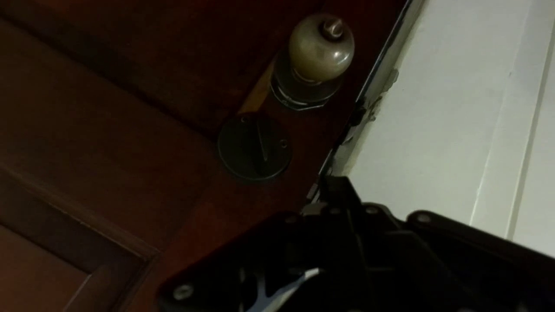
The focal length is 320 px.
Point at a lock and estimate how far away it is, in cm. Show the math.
Position in the image: (247, 151)
Endpoints: (242, 115), (265, 179)
Apparent span = sqrt((265 - 242)^2 + (179 - 115)^2) = 68 px
Real span ≈ 6.0 cm
Distance from the camera = focal length * real span / apparent span = 320 * 6.0 / 68 = 28.2 cm
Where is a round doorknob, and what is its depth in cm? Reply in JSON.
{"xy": [321, 50], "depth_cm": 24.0}
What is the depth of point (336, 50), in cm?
24.1
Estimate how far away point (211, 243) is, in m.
0.243
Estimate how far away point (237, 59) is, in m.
0.321
